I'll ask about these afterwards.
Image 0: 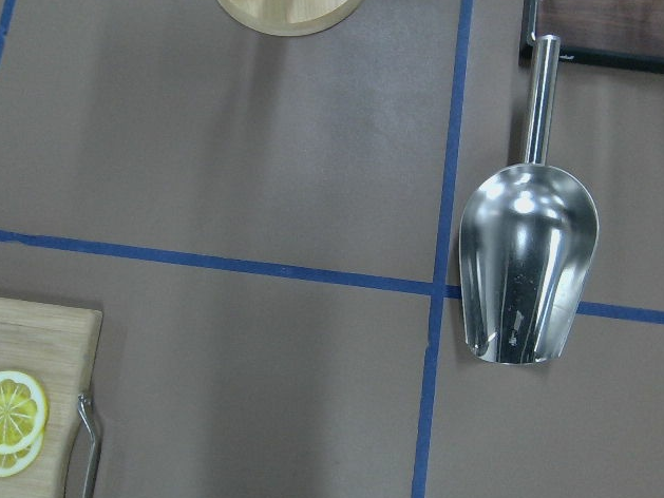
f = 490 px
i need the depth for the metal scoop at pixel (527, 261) 13.7 in.
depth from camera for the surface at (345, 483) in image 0 14.4 in.
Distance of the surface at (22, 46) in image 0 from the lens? 16.7 in.
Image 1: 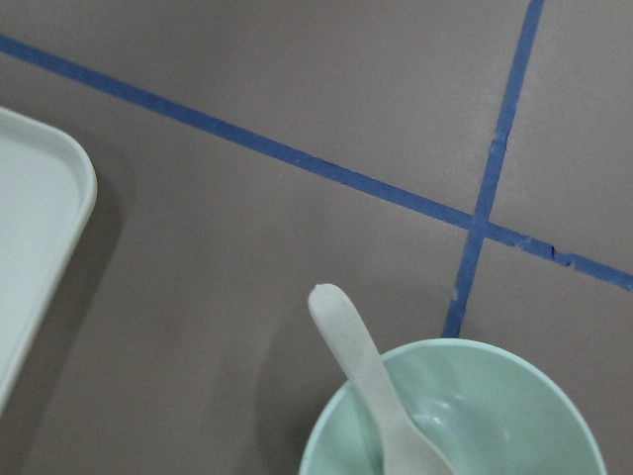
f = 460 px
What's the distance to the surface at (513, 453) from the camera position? 8.9 in.
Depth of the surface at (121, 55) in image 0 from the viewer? 16.5 in.
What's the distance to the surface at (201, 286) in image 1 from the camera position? 9.7 in.
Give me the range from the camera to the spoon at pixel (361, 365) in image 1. 8.5 in.
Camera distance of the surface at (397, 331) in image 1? 10.0 in.
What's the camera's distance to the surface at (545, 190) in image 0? 13.5 in.
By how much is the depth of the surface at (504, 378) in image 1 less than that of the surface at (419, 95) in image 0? 7.6 in.
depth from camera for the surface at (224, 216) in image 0 15.6 in.
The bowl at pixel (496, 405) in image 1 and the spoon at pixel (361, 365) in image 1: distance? 2.8 in.
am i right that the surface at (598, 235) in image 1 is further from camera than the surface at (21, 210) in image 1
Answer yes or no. Yes.
